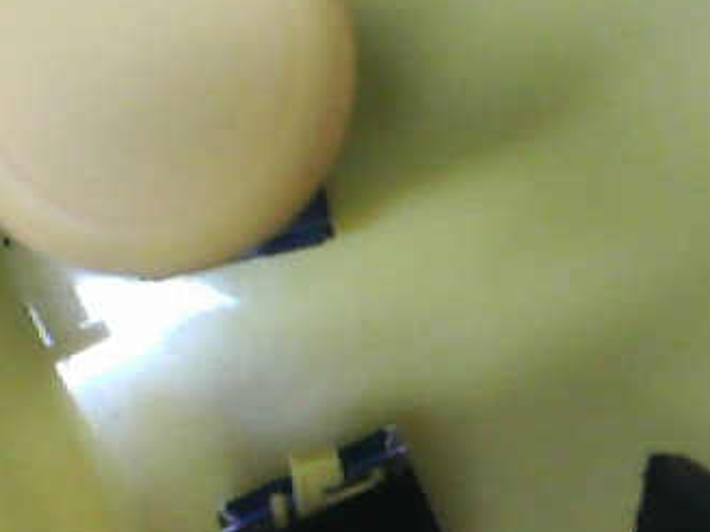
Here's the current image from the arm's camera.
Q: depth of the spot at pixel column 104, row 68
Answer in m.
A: 0.094 metres
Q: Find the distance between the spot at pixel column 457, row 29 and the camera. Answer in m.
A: 0.171 metres
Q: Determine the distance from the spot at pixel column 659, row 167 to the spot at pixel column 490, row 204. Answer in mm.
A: 27 millimetres
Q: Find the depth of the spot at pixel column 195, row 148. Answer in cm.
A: 9.5 centimetres
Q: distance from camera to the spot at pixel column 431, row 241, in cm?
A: 17.1 centimetres
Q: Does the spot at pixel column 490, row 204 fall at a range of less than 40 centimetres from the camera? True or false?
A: true
